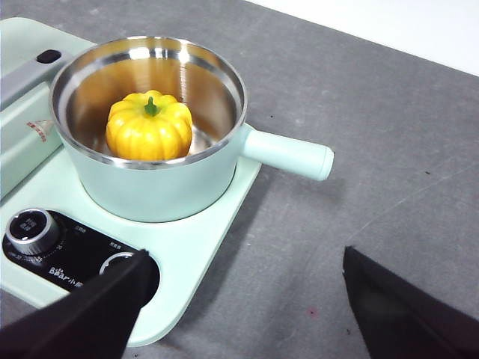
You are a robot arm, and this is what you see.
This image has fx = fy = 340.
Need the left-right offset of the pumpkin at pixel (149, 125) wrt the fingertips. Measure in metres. 0.086 metres to the left.
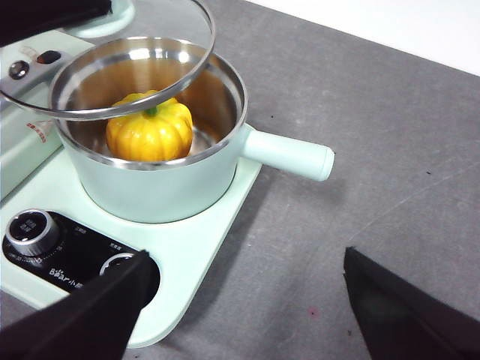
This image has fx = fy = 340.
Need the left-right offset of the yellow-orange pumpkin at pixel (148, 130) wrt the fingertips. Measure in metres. 0.087 metres to the left.
